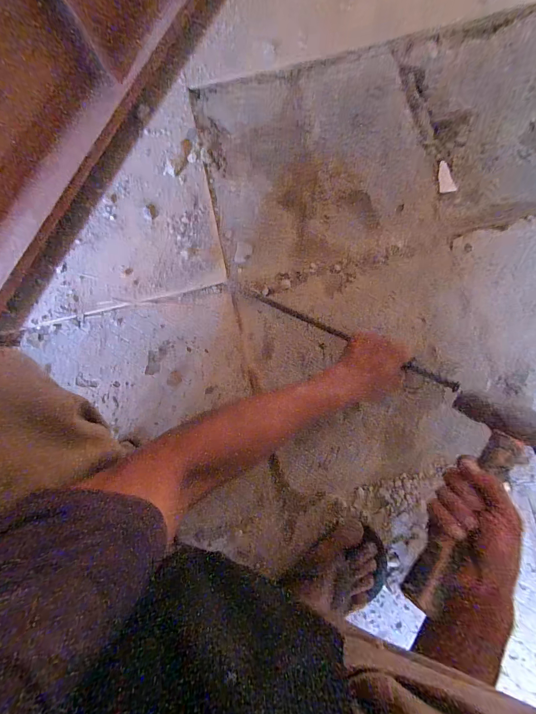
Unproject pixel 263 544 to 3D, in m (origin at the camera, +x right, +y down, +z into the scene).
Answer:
(-0.007, 0.302, 0.500)

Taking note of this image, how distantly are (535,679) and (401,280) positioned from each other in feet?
2.12

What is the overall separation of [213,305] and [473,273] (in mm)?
465

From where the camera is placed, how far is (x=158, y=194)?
57.3cm

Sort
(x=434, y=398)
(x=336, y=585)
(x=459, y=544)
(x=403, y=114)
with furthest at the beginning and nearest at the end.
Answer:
(x=403, y=114) → (x=434, y=398) → (x=336, y=585) → (x=459, y=544)

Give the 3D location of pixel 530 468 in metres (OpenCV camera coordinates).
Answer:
(0.423, 0.180, 0.501)

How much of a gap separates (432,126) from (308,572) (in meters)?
0.80

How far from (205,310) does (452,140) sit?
0.55m

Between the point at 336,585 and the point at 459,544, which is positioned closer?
the point at 459,544

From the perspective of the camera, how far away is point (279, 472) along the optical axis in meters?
0.54

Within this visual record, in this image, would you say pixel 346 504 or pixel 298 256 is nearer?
pixel 346 504

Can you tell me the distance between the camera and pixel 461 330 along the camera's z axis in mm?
541

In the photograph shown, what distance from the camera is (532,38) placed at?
1.927 feet

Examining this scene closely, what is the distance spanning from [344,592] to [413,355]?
385 millimetres

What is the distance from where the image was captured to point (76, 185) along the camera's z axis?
53.3 cm

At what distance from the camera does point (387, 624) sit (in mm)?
486

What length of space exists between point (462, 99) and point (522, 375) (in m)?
0.51

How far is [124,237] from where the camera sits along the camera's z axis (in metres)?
0.57

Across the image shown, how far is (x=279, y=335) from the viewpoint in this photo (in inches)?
21.89

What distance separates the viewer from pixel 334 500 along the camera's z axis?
50.9cm

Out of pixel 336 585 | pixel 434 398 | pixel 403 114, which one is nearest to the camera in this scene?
pixel 336 585

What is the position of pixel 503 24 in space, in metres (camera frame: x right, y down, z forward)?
(0.446, -0.630, 0.590)

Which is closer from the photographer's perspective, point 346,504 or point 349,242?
point 346,504
